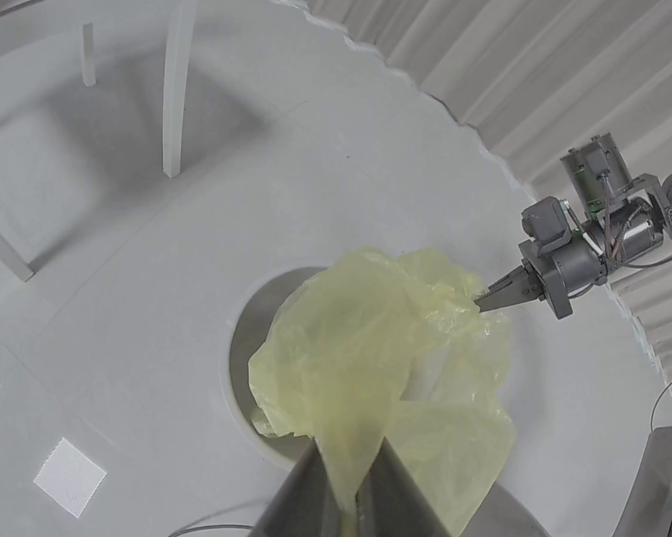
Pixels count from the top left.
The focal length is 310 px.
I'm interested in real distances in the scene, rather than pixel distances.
A straight line from the spot at pixel column 468, row 190 to the spot at pixel column 270, row 228 would be 741 mm long.
A straight line from the spot at pixel column 100, row 191 to the spot at pixel column 406, row 185 would be 762 mm long.
A straight line from the spot at pixel column 446, row 181 to the spot at pixel column 180, row 186 would be 803 mm long.
Of the spot at pixel column 468, row 190 and the spot at pixel column 406, row 185, the camera is closer to the spot at pixel column 406, row 185.
The spot at pixel column 446, row 181 lies at roughly 969 mm from the camera.
Looking through the camera, the spot at pixel column 100, row 191 is about 486 mm away.
The spot at pixel column 154, row 34 has a depth from the camera of 703 mm.
The spot at pixel column 270, row 228 has a depth from the camera of 618 mm.
